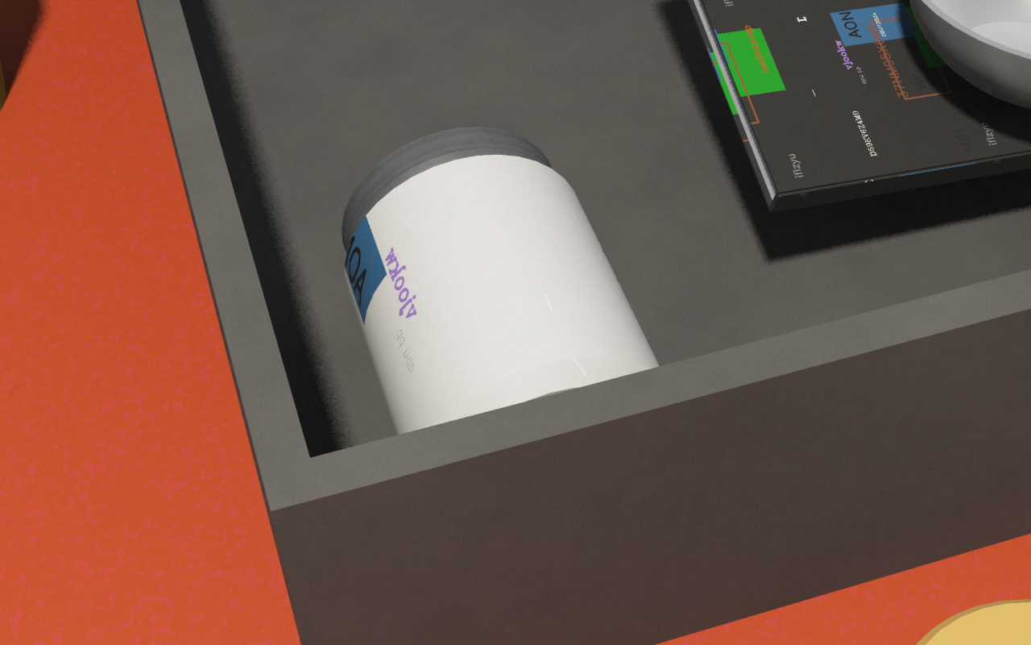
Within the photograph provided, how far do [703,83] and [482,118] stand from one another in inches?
3.64

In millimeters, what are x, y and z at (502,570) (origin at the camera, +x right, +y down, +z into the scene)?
(-4, 67, 427)

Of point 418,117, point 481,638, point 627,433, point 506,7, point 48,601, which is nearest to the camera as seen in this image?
point 627,433

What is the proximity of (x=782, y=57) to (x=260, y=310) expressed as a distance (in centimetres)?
22.4

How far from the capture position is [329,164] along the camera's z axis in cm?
62.4

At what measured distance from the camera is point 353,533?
393mm

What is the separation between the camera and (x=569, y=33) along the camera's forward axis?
0.67m

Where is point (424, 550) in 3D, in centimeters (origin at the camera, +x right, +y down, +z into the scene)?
(-2.3, 5.9, 40.8)

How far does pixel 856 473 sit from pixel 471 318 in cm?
11.9

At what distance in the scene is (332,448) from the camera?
1.748 ft

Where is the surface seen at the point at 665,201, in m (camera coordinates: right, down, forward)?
(0.057, -0.046, 0.606)

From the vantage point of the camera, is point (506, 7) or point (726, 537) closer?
point (726, 537)

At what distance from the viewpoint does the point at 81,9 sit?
2.282 feet

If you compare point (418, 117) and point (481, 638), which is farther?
point (418, 117)

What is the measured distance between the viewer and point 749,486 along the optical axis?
43.5 centimetres

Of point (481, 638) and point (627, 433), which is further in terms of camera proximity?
point (481, 638)

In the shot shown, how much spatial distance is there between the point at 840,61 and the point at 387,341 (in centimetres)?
19.1

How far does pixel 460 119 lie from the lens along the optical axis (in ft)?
2.10

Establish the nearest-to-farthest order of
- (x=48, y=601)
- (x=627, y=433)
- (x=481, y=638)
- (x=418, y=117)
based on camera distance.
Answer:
1. (x=627, y=433)
2. (x=481, y=638)
3. (x=48, y=601)
4. (x=418, y=117)

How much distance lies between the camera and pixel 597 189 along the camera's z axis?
0.61 meters

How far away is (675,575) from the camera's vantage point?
45.8cm

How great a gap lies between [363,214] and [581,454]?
0.15 metres

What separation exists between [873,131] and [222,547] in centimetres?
25.7
